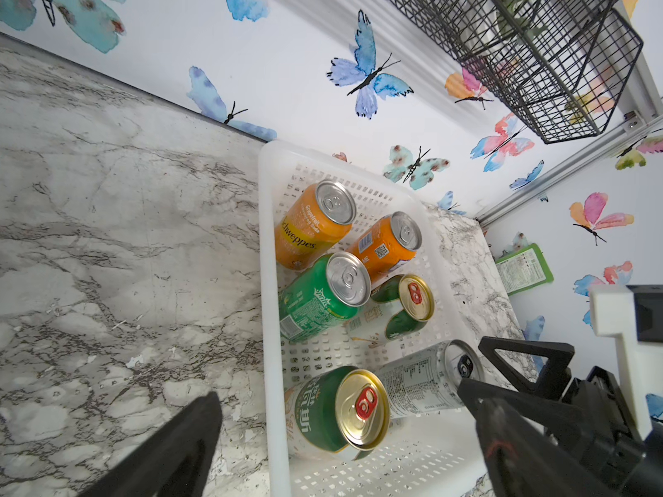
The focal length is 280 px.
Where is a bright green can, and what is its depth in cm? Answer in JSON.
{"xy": [323, 297], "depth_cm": 25.2}
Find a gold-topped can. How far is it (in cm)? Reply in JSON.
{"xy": [398, 311], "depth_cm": 29.8}
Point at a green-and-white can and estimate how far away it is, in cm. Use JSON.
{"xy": [337, 406], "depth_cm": 20.2}
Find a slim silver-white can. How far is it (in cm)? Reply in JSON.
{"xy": [420, 378], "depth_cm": 26.3}
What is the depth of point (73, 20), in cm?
30.8
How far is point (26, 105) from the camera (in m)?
0.278
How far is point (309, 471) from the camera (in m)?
0.277
